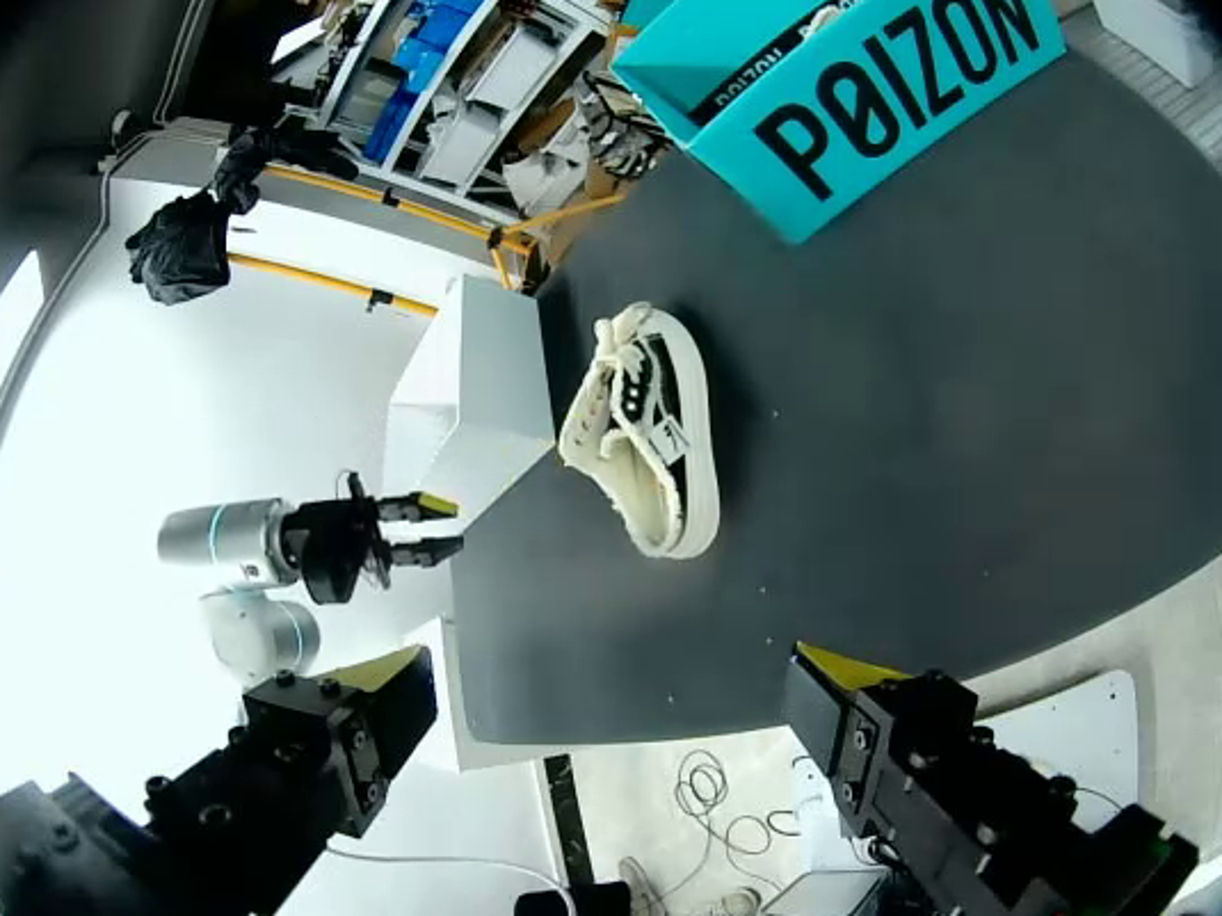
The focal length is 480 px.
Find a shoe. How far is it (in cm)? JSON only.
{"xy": [645, 432], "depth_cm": 38.8}
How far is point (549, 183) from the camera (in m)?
2.12
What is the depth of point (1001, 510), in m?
0.23
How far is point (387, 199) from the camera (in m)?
1.64
